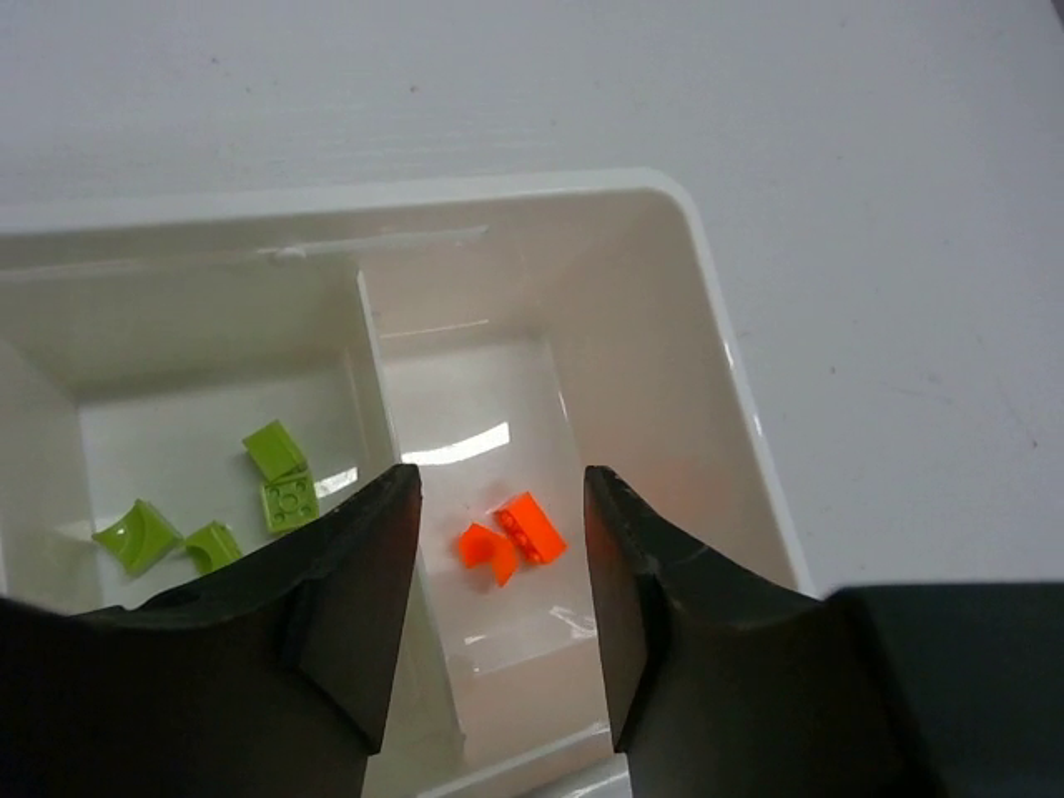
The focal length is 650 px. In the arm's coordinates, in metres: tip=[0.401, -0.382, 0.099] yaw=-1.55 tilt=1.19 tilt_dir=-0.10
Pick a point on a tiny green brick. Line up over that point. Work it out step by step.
Tiny green brick: pixel (290, 502)
Spot straight below the gripper: (450, 520)
Error right in the image ≈ -0.053 m
Error up in the image ≈ 0.002 m
Image right, in the arm's axes = (cos(yaw), sin(yaw)) = (cos(-1.55), sin(-1.55)) = (0.021, -1.000)
Image up, in the arm's axes = (-sin(yaw), cos(yaw)) = (1.000, 0.021)
Move = error right * image right + error up * image up = -0.053 * (0.021, -1.000) + 0.002 * (1.000, 0.021) = (0.001, 0.053) m
New position = tip + move = (0.401, -0.382) + (0.001, 0.053) = (0.402, -0.329) m
Length of the move = sqrt(0.001^2 + 0.053^2) = 0.053 m
Lined up to begin with (within 0.02 m)? 0.053 >= 0.02, so no
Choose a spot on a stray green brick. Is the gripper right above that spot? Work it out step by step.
Stray green brick: pixel (142, 536)
Spot straight below the gripper: (450, 520)
Error right in the image ≈ -0.094 m
Error up in the image ≈ -0.008 m
Image right, in the arm's axes = (cos(yaw), sin(yaw)) = (cos(-1.55), sin(-1.55)) = (0.021, -1.000)
Image up, in the arm's axes = (-sin(yaw), cos(yaw)) = (1.000, 0.021)
Move = error right * image right + error up * image up = -0.094 * (0.021, -1.000) + (-0.008) * (1.000, 0.021) = (-0.010, 0.094) m
New position = tip + move = (0.401, -0.382) + (-0.010, 0.094) = (0.391, -0.288) m
Length of the move = sqrt((-0.010)^2 + 0.094^2) = 0.095 m
Lined up (within 0.02 m)? 0.095 >= 0.02, so no
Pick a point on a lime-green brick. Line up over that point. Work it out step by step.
Lime-green brick: pixel (211, 547)
Spot straight below the gripper: (450, 520)
Error right in the image ≈ -0.073 m
Error up in the image ≈ -0.011 m
Image right, in the arm's axes = (cos(yaw), sin(yaw)) = (cos(-1.55), sin(-1.55)) = (0.021, -1.000)
Image up, in the arm's axes = (-sin(yaw), cos(yaw)) = (1.000, 0.021)
Move = error right * image right + error up * image up = -0.073 * (0.021, -1.000) + (-0.011) * (1.000, 0.021) = (-0.013, 0.073) m
New position = tip + move = (0.401, -0.382) + (-0.013, 0.073) = (0.388, -0.309) m
Length of the move = sqrt((-0.013)^2 + 0.073^2) = 0.074 m
Lined up to begin with (within 0.02 m)? 0.074 >= 0.02, so no
